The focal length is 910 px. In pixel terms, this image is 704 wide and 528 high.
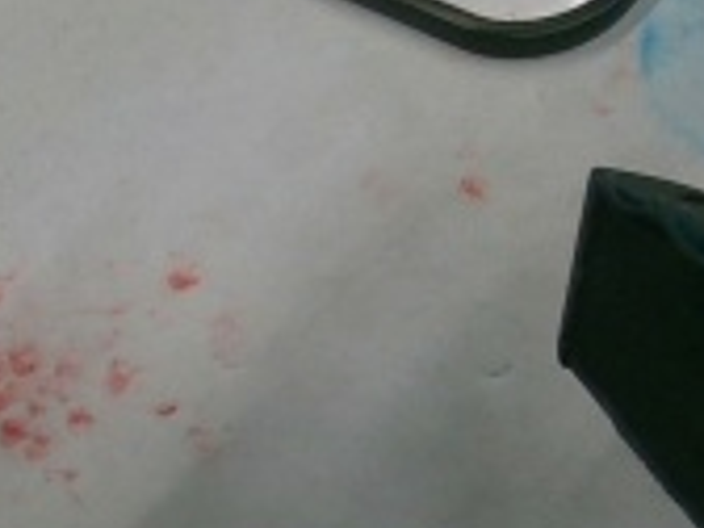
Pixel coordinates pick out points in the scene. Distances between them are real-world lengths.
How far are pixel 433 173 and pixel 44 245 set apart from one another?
0.06m

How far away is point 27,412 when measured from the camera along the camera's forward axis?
12.8cm

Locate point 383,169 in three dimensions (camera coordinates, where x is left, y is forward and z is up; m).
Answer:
(-0.004, 0.143, 0.014)

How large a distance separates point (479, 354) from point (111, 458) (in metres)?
0.05

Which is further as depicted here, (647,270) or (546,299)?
(546,299)

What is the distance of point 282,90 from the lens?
0.15m

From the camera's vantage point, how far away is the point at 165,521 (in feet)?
0.39

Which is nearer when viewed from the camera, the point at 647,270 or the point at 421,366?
the point at 647,270

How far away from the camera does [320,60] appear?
156 mm

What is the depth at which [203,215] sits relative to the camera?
142 millimetres

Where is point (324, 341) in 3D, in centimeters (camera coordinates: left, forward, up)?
(0.4, 13.0, -1.1)

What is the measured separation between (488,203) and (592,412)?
0.03 metres

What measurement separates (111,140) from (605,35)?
0.08 m

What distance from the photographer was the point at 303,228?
14.0cm

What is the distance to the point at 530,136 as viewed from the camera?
0.472ft

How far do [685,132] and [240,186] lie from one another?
65 millimetres

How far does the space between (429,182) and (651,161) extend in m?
0.03

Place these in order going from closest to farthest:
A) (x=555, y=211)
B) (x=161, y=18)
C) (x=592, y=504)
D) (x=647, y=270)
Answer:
(x=647, y=270) < (x=592, y=504) < (x=555, y=211) < (x=161, y=18)

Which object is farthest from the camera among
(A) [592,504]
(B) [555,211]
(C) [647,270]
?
(B) [555,211]

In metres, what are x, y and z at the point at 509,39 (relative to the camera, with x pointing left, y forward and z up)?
(-0.024, 0.150, 0.035)

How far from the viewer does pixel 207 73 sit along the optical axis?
0.516 feet

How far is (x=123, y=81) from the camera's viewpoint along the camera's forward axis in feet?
0.52

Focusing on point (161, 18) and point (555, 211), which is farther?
point (161, 18)
